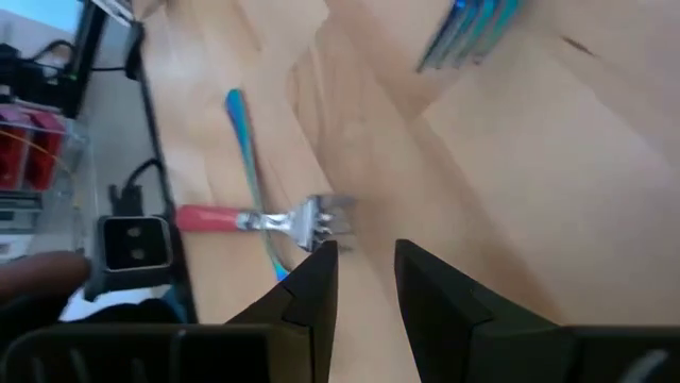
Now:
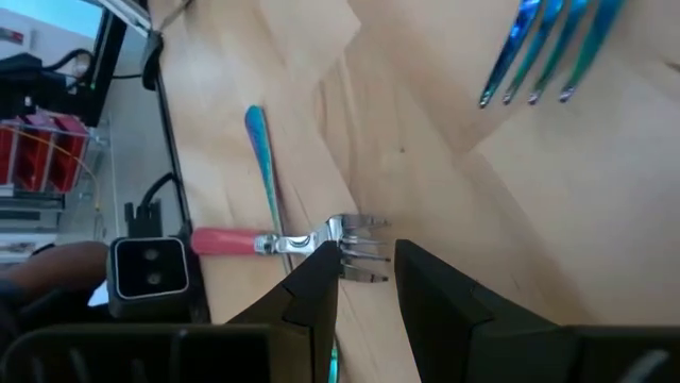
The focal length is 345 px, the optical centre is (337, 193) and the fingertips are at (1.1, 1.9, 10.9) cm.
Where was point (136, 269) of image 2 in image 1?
[120, 245]
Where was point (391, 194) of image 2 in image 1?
[354, 162]
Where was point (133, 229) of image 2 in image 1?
[117, 208]
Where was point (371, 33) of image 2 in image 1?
[338, 20]
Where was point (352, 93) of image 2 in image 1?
[321, 74]
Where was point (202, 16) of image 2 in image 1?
[184, 5]
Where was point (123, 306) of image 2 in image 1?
[109, 278]
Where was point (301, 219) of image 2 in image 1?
[277, 194]
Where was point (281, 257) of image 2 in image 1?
[260, 234]
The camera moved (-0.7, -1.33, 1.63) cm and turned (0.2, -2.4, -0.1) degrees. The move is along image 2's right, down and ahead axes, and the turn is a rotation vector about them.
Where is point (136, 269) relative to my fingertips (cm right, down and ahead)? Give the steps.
In image 1: (120, 245)
Lens distortion: small
With the camera's turn undone = (120, 245) rotated by (-0.2, 2.4, 0.1) degrees = (139, 245)
Parallax in y = 245 − 269 = -24 px
Pixels from centre = 245 − 193 = 52 px
Depth = (focal length × move down − pixels from centre × move ahead) / parallax = (345 × (-1.33) − 52 × 1.63) / (-24) = (-458.85 − 84.76) / (-24) = -543.61 / (-24) = 22.7 cm
Right of the camera ≈ -13.4 cm
Down from the camera ≈ 5.1 cm
Offset = (right, down, depth) − fingertips = (-13.4, 5.1, 22.7) − (1.1, 1.9, 10.9) = (-14.5, 3.2, 11.8) cm
Would closing now pinch that exact spot? no
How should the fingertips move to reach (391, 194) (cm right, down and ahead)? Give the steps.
In image 1: (354, 162)
Lens distortion: small
With the camera's turn undone = (354, 162) rotated by (-0.2, 2.4, 0.1) degrees = (369, 163)
Parallax in y = 163 − 194 = -31 px
Pixels from centre = 163 − 193 = -30 px
Depth = (focal length × move down − pixels from centre × move ahead) / parallax = (345 × (-1.33) − (-30) × 1.63) / (-31) = (-458.85 − (-48.9)) / (-31) = -409.95 / (-31) = 13.2 cm
Right of the camera = (x − centre x) × depth / focal length = (391 − 337) × 13.2 / 345 = 2.1 cm
Down from the camera = (y − centre y) × depth / focal length = (194 − 193) × 13.2 / 345 = 0.0 cm
Offset = (right, down, depth) − fingertips = (2.1, 0.0, 13.2) − (1.1, 1.9, 10.9) = (1.0, -1.9, 2.3) cm
Would closing now pinch that exact spot? no
